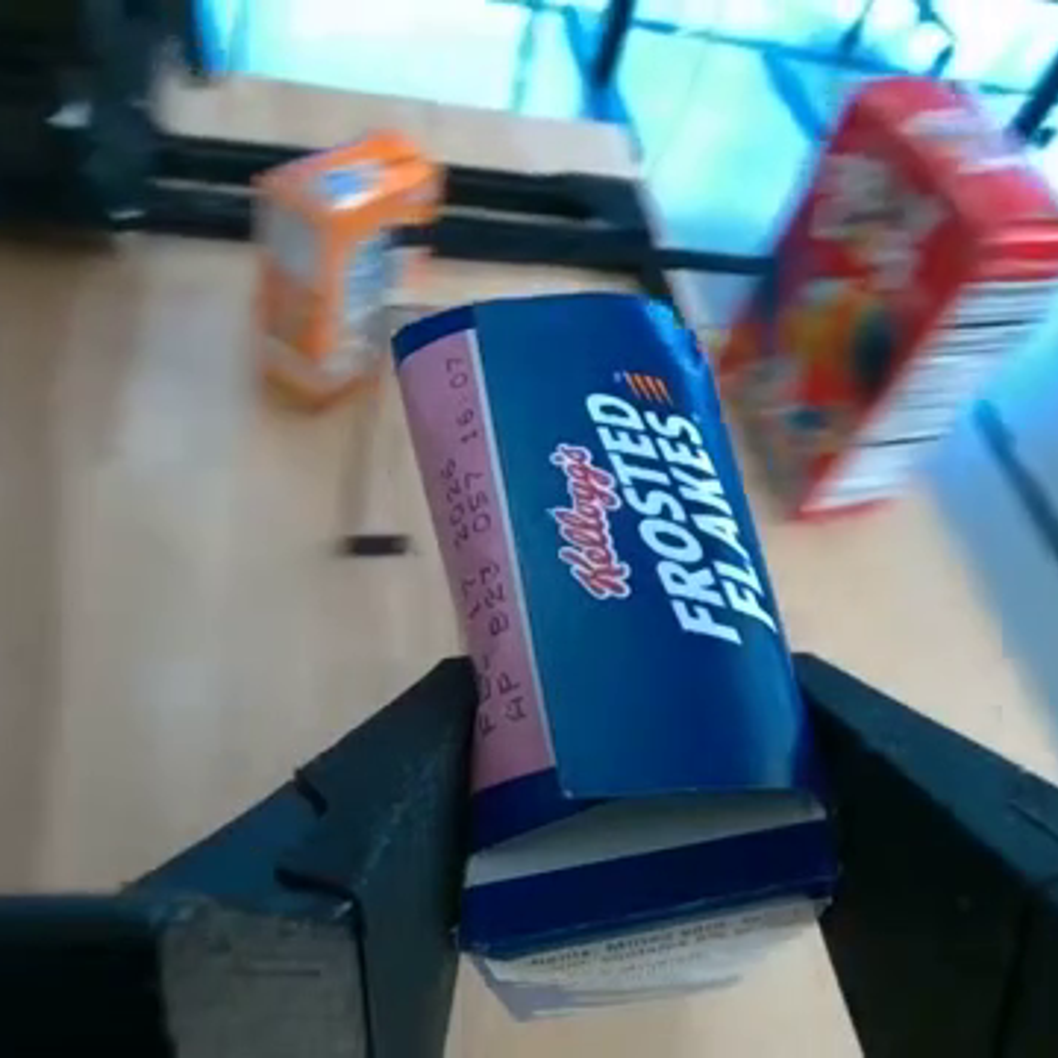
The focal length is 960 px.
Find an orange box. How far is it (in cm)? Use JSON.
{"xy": [351, 192], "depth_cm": 41.8}
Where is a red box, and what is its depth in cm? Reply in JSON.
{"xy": [933, 239], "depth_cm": 25.4}
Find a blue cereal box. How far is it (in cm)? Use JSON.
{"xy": [653, 839], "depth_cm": 8.7}
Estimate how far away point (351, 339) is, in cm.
47.9
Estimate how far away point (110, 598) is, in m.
0.410
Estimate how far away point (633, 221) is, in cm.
64.8
